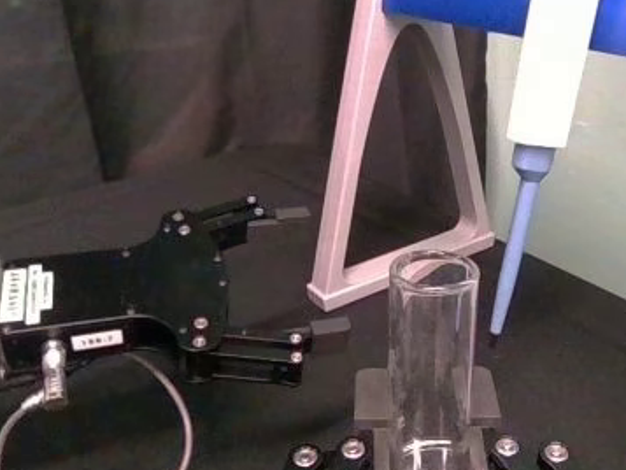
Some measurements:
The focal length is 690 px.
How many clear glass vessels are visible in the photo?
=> There is one clear glass vessel.
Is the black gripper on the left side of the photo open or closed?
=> It is open.
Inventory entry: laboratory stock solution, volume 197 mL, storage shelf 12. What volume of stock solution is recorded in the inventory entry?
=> 197 mL
Please report the distance between the lens and the tube at (433, 351). In inches, please.
=> Somewhere near 5.5 in.
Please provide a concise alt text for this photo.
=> A black robotic gripper faces a pale pinkish stand near a clear glass vessel on a dark surface.
hey which is further back, pixel (328, 211) or pixel (60, 121)
=> Pixel (60, 121) is the farther one.
